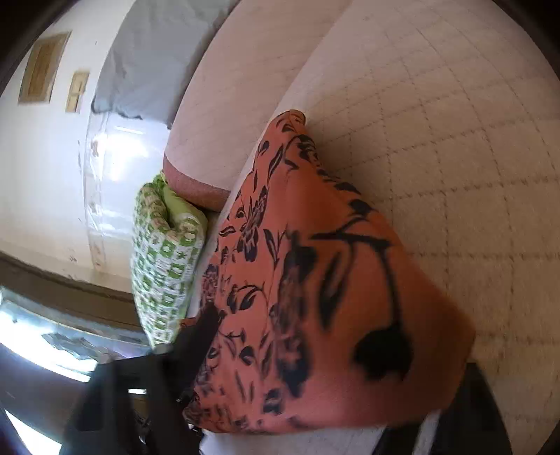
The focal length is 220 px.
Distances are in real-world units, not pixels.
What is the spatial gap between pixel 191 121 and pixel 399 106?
46.7 cm

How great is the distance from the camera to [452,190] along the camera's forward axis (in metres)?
0.087

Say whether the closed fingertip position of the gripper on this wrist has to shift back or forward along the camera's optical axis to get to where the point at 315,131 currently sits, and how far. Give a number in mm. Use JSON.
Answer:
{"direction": "forward", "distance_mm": 87}

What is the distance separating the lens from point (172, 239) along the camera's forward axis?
46.3cm

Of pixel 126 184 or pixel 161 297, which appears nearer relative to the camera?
pixel 161 297

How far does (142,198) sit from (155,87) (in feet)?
1.147

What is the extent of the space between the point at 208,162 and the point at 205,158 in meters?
0.010

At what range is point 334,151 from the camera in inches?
7.14

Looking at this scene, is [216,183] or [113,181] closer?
[216,183]

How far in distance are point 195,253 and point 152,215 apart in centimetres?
16.4

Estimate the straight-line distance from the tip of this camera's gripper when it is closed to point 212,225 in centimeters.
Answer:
44.2

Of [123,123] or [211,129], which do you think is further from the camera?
[123,123]

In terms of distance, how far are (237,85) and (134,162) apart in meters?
0.575

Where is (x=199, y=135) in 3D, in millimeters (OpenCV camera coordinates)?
(-196, -257, 429)

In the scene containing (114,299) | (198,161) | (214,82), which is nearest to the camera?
(214,82)

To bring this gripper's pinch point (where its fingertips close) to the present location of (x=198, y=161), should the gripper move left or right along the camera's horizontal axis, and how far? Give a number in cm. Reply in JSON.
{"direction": "left", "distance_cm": 20.8}

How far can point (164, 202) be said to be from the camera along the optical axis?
22.03 inches

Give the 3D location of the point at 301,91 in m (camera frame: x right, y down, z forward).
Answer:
(0.028, -0.247, 0.279)

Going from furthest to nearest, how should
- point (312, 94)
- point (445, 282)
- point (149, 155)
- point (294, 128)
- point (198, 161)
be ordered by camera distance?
1. point (149, 155)
2. point (198, 161)
3. point (312, 94)
4. point (294, 128)
5. point (445, 282)

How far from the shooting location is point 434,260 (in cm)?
9.2

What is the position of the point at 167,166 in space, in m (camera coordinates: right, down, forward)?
(-0.327, -0.223, 0.512)

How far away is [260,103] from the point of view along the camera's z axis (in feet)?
1.256

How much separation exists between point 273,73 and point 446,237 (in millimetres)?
449

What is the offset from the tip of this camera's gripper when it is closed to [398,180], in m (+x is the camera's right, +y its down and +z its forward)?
(0.072, -0.078, -0.010)

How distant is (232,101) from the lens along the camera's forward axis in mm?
381

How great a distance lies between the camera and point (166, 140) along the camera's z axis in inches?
25.15

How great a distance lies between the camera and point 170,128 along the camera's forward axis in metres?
0.524
